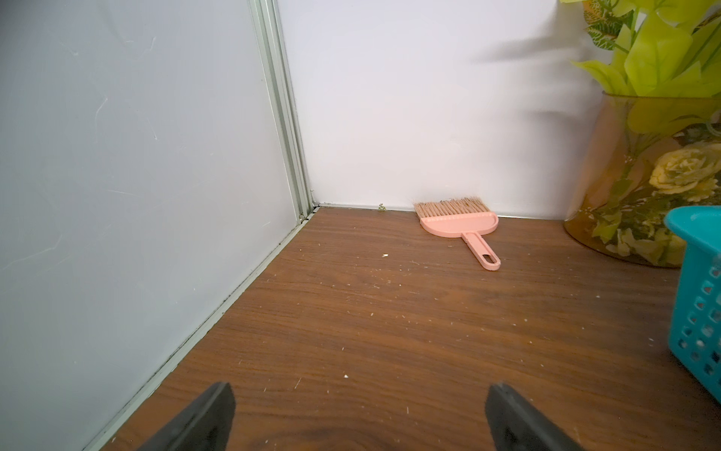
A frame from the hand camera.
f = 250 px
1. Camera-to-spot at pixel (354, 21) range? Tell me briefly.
Close to 38.3cm.
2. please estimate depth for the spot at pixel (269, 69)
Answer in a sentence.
That's 38.6cm.
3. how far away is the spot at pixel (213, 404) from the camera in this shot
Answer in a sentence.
The spot at pixel (213, 404) sits about 8.1cm away.
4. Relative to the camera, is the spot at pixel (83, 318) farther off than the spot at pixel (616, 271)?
Nope.
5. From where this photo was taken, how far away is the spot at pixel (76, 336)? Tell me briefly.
Somewhere near 20.8cm.
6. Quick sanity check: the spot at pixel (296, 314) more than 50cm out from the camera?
Nope.
